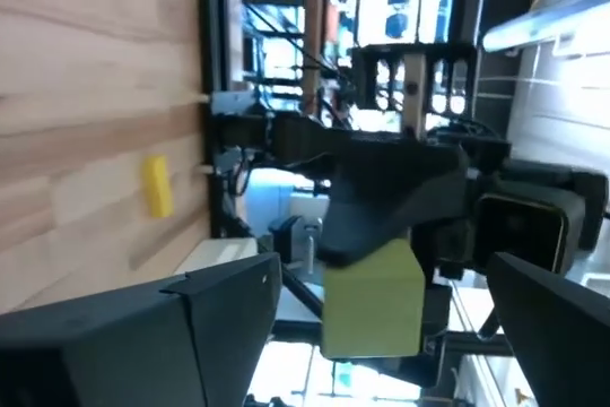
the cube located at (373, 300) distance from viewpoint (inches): 4.4
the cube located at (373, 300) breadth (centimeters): 3.0
